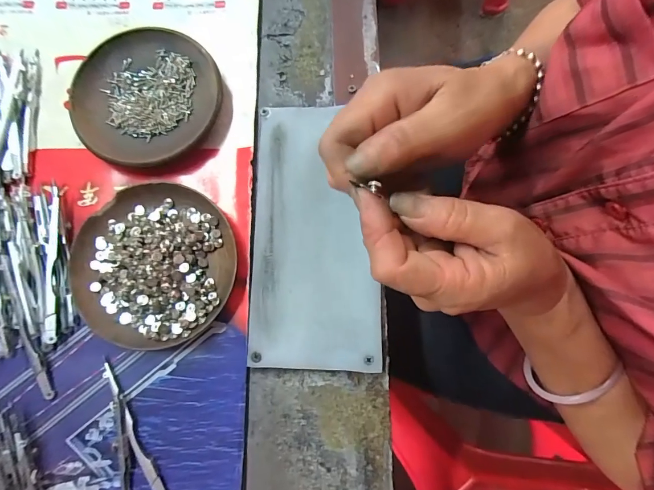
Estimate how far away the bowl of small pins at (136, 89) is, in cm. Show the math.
Edges: (68, 97), (222, 97)
Real span ≈ 12.2 cm
Span in the image = 222 − 68 = 154 px
Focal length ≈ 360 px
Depth = focal length × real span ÷ span in the image = 360 × 12.2 ÷ 154 = 28.5 cm
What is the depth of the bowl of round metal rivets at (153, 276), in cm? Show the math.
Edges: (68, 265), (236, 265)
Real span ≈ 12.0 cm
Span in the image = 236 − 68 = 168 px
Depth = focal length × real span ÷ span in the image = 360 × 12.0 ÷ 168 = 25.7 cm
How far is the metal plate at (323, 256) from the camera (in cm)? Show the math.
Edges: (315, 107), (315, 369)
Real span ≈ 19.3 cm
Span in the image = 369 − 107 = 262 px
Depth = focal length × real span ÷ span in the image = 360 × 19.3 ÷ 262 = 26.5 cm
